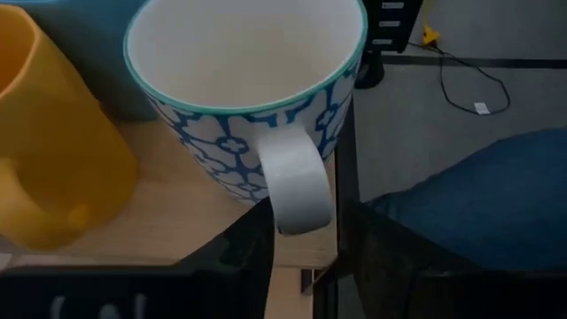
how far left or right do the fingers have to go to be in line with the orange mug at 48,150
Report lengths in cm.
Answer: left by 10.7 cm
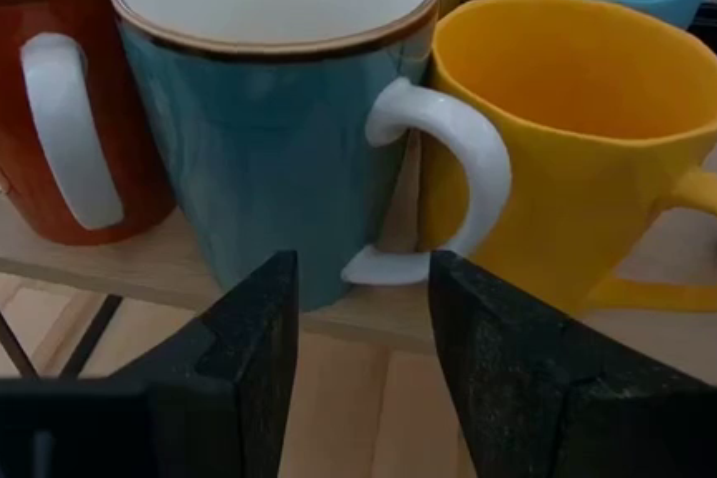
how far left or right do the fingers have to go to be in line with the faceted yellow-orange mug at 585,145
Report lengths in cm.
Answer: right by 5.4 cm
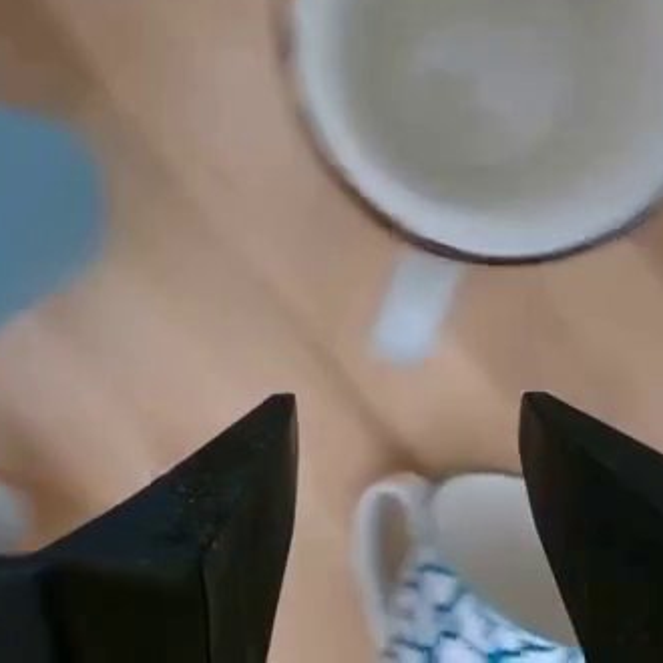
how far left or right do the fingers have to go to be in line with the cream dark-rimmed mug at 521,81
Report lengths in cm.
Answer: right by 5.0 cm
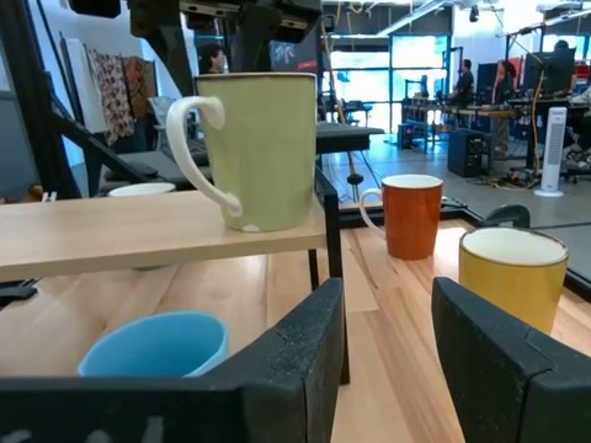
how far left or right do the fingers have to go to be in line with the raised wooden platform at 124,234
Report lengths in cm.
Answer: left by 20.1 cm
